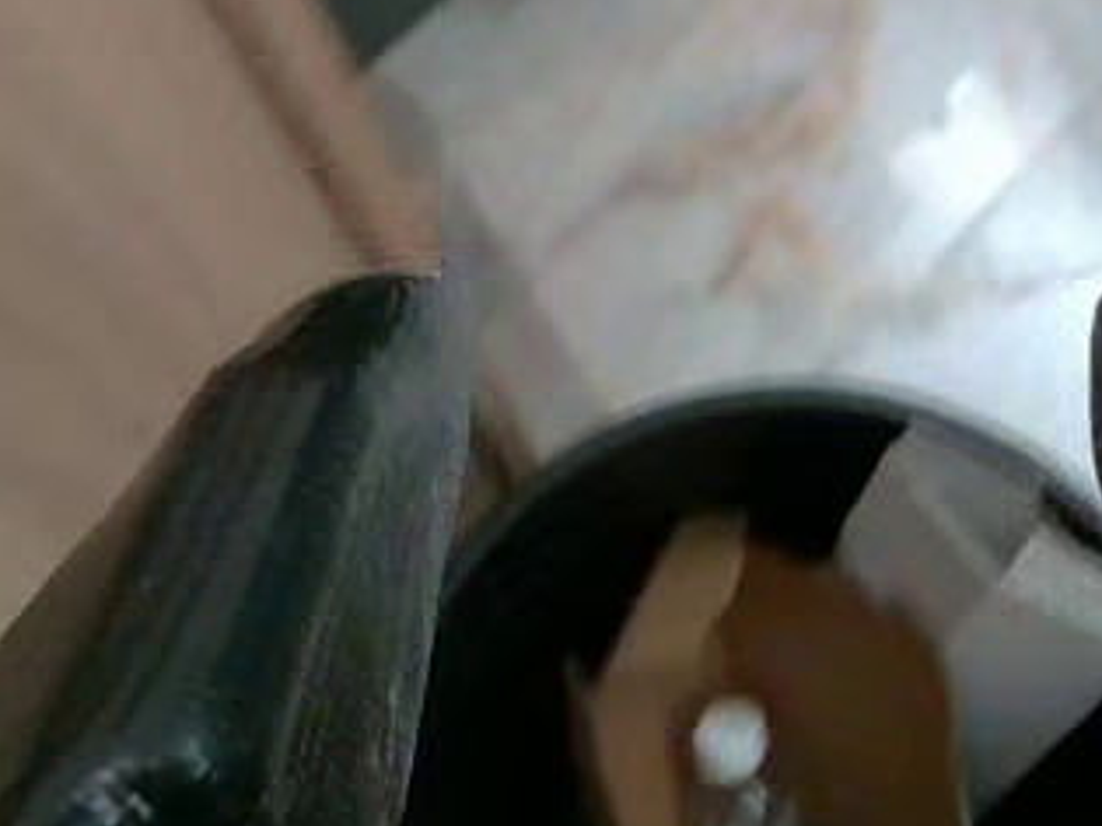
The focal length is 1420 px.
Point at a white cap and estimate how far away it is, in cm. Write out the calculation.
Location: (729, 729)
Endpoints: (731, 698), (731, 785)
Span in pixels = 785 - 698 = 87 px
Actual span ≈ 3.5 cm
Depth = focal length * actual span / span in pixels = 1420 * 3.5 / 87 = 57.1 cm
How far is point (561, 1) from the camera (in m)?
0.946
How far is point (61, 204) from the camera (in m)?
0.261
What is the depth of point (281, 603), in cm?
6.3
